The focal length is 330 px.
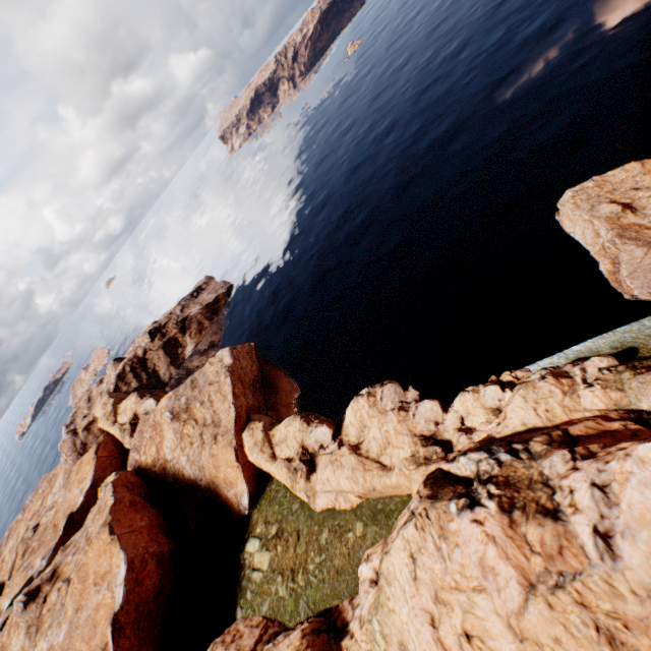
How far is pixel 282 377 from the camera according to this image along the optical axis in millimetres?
48750

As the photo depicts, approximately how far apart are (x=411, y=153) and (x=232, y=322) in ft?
157

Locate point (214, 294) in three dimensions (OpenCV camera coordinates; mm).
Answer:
(-27140, -7559, 79312)

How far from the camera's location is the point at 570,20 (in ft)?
151

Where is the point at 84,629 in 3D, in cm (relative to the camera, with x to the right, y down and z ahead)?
(-2306, 2911, 3120)

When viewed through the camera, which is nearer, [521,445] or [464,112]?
[521,445]

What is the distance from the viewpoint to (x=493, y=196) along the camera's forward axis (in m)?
38.9

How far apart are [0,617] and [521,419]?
7229cm

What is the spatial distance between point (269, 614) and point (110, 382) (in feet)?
223

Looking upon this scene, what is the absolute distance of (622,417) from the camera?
61.2ft

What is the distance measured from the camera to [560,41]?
148ft

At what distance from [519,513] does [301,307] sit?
43.5m

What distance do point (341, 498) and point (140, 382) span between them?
2528 inches

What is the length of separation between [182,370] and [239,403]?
40.0 metres

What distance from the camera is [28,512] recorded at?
74.9 m

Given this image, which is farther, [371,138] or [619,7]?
[371,138]

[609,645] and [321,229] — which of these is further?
[321,229]

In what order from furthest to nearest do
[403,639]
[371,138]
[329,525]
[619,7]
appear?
1. [371,138]
2. [619,7]
3. [329,525]
4. [403,639]

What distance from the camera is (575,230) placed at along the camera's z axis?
97.1ft

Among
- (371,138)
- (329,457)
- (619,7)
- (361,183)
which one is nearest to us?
(329,457)

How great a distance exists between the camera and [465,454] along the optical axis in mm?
20719

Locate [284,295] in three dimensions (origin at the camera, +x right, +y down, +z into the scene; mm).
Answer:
(-7764, -5655, 61344)

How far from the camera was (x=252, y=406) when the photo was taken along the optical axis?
145 feet
